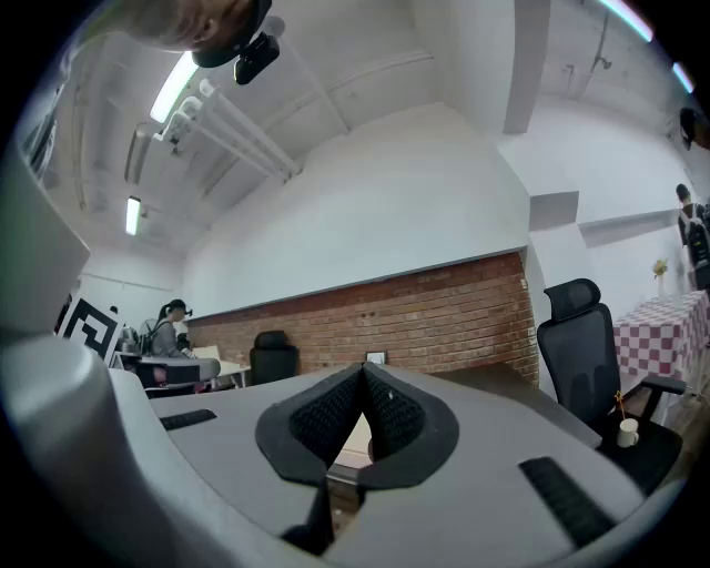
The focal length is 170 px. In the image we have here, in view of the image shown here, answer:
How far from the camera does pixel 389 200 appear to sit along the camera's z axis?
107.7 centimetres

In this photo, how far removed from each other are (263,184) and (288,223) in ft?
3.341

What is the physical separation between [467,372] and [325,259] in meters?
1.192

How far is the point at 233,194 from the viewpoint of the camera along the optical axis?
1.904 m

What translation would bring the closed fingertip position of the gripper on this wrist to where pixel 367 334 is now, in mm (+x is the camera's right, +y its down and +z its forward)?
(33, 308, 1035)

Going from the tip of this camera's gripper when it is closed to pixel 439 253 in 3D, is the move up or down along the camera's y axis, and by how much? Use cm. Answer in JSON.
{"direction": "up", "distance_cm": 22.4}

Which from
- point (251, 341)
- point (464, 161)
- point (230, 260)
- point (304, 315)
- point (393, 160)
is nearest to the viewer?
point (464, 161)

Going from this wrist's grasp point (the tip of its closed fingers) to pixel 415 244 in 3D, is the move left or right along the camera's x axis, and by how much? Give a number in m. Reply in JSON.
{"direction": "right", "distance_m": 0.317}

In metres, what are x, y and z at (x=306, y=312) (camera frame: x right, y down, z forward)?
(-0.489, 0.250, 1.372)

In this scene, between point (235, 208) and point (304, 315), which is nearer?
point (304, 315)

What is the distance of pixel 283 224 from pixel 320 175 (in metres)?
0.583

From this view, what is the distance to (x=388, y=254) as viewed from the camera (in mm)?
1026

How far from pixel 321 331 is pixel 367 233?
832 millimetres

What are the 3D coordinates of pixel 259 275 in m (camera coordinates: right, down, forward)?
(-1.044, -0.074, 1.500)

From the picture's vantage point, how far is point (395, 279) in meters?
1.128

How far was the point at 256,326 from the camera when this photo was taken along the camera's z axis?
1.612 metres

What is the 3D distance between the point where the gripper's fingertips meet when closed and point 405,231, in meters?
1.010

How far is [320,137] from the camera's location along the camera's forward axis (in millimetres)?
1426

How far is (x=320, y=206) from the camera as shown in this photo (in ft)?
4.324

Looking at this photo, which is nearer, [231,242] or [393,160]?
[393,160]

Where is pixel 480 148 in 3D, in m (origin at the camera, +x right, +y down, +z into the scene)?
(0.847, -0.981, 0.862)

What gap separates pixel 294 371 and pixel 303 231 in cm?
118.4

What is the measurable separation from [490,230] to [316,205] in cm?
130.6

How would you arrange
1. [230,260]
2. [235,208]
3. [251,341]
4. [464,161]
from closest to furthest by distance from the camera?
[464,161], [251,341], [230,260], [235,208]

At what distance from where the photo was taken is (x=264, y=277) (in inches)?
57.52

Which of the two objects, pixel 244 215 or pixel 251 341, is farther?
pixel 244 215

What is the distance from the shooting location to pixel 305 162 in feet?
5.036
